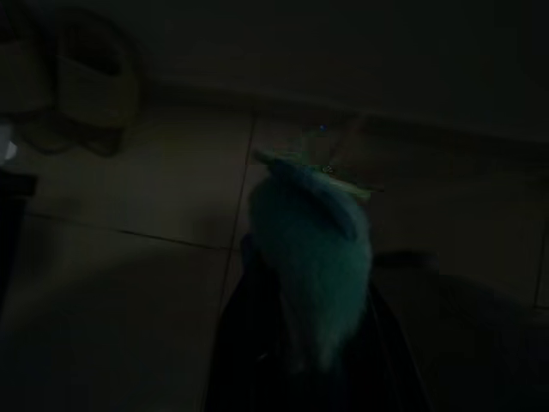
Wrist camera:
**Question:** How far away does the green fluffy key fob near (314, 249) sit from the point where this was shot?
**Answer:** 7.1 cm

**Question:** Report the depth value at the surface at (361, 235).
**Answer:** 7.3 cm

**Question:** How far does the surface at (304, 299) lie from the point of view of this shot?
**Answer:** 7.0 cm

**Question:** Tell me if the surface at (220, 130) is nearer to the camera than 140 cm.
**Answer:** Yes

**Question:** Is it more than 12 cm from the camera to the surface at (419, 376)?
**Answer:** No

